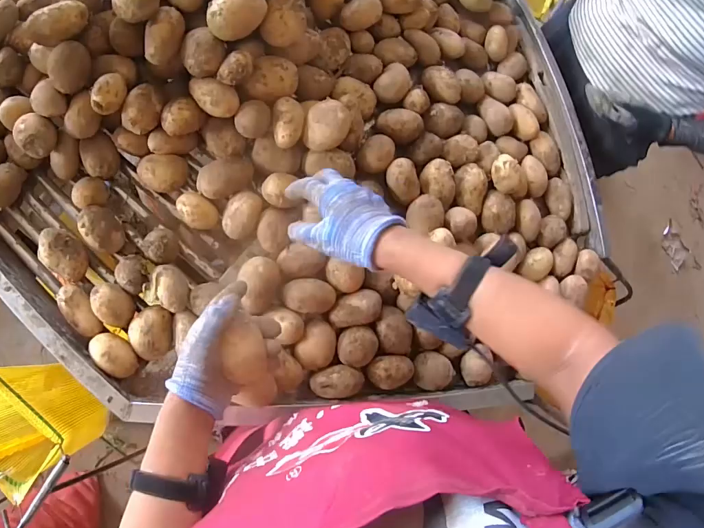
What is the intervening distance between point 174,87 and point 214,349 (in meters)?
0.354

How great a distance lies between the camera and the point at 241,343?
38.3 cm

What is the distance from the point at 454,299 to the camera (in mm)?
361

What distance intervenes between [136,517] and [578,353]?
395 mm

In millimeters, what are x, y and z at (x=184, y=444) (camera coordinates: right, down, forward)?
(-143, 162, 332)

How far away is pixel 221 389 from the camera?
0.378 meters

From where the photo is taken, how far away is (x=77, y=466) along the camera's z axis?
1084 millimetres

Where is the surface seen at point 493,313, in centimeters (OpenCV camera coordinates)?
(12.0, 4.0, 34.2)

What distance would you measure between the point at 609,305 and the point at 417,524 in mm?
764

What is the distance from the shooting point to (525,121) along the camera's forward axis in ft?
2.050

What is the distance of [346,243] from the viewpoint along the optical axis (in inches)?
15.66

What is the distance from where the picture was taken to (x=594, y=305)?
76.9cm

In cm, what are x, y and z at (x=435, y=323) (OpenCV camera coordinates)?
(8.3, 5.7, 40.9)

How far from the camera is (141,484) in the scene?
0.998 ft

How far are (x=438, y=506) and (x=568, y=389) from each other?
0.604 ft

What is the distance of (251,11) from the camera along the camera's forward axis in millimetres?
409
